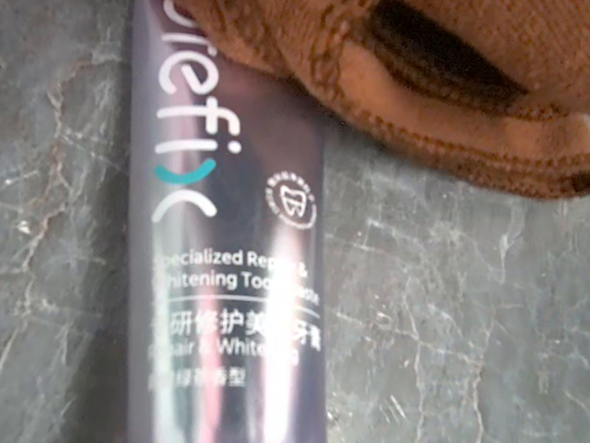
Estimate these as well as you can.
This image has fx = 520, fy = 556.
distance from the spot at (x=182, y=237) to the spot at (x=498, y=266) in millimeters? Answer in JSON. -> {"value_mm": 105}
How far are the spot at (x=222, y=278) and the spot at (x=154, y=11) from each other in millimeters? Answer in JSON. -> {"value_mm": 57}
Estimate the real-world distance between the spot at (x=488, y=120) and the spot at (x=489, y=429). In millimeters, please. Answer in JSON. -> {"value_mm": 76}
Which is closer to the camera if you compare the spot at (x=498, y=266) and the spot at (x=182, y=237)? Answer in JSON. -> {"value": "spot at (x=182, y=237)"}
Of the spot at (x=488, y=120) and the spot at (x=360, y=375), which one is farther from the camera? Answer in JSON. -> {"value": "spot at (x=488, y=120)"}
How far off is the spot at (x=154, y=11) from whoever took this picture in millimeters? Answer in JSON. -> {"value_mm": 110}
